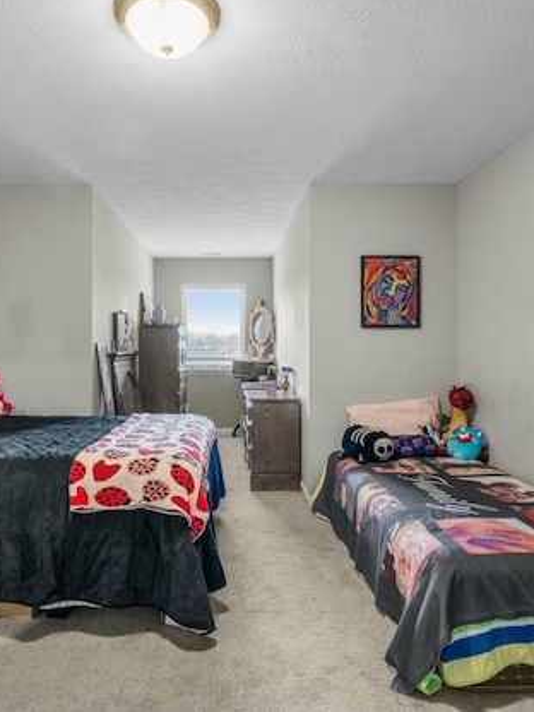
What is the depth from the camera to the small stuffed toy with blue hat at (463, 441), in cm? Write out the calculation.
Edges: (445, 444), (487, 444)
Real size across the line of sight ≈ 29.0 cm
Size in pixels = 487 - 445 = 42 px
Focal length ≈ 480 px
Depth = focal length * real size / size in pixels = 480 * 29.0 / 42 = 331.4 cm
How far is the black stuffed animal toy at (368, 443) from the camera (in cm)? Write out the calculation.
Edges: (341, 444), (394, 444)
Real size across the line of sight ≈ 36.6 cm
Size in pixels = 394 - 341 = 53 px
Depth = focal length * real size / size in pixels = 480 * 36.6 / 53 = 331.5 cm
